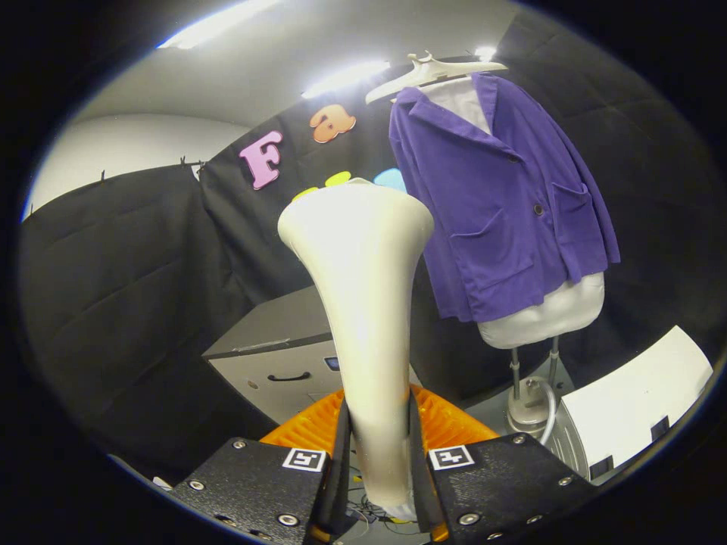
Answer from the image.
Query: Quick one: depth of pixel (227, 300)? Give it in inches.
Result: 43.4 inches
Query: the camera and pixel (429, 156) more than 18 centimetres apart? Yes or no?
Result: yes
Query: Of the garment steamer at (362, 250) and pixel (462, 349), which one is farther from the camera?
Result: pixel (462, 349)
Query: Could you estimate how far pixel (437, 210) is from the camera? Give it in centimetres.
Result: 47.0 centimetres
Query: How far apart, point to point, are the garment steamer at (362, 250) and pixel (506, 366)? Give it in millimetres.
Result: 1249 millimetres
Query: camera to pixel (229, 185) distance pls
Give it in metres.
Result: 1.104 metres
